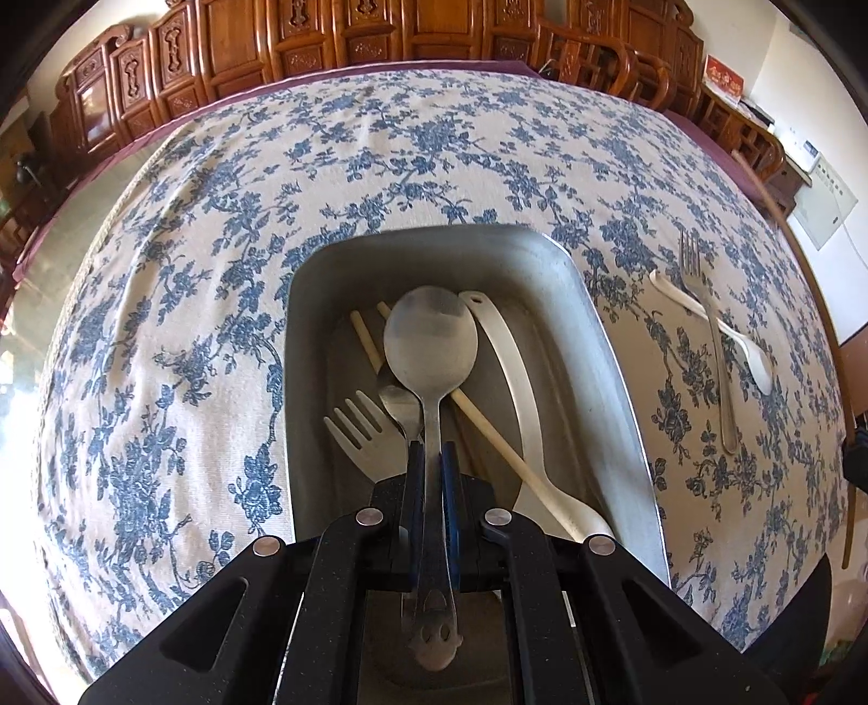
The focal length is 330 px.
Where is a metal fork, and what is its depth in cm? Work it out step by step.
Position in the image: (378, 451)
Endpoints: (348, 457), (390, 421)
Size in the image = sqrt((390 - 348)^2 + (457 - 421)^2) = 55 px
True size ≈ 2.5 cm
Distance from the camera = focal length * true size / size in the image = 330 * 2.5 / 55 = 15.0 cm
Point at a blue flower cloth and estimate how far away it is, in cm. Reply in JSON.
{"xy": [161, 468], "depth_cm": 13.8}
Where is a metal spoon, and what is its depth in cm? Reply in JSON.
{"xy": [429, 339], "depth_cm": 14.6}
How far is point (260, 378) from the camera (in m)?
0.16
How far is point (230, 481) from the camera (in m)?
0.14
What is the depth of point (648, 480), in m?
0.10
